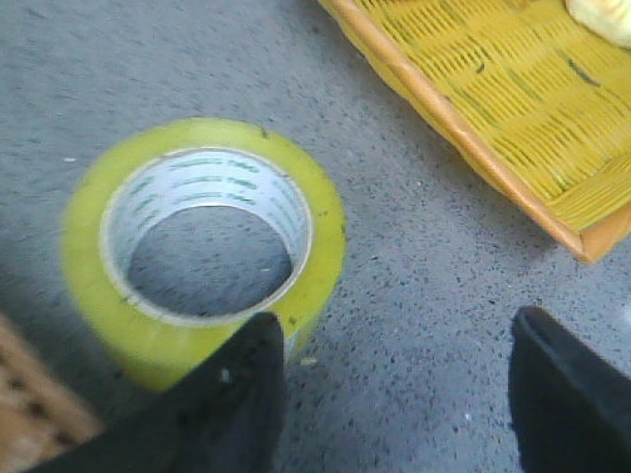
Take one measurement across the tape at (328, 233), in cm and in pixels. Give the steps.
Real size ≈ 11.3 cm
Opposite edges: (66, 281), (344, 211)
Size in the image = √((344 - 66)² + (281 - 211)²) = 287 px
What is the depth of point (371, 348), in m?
0.299
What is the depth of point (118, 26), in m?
0.354
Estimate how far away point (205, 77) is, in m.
0.352
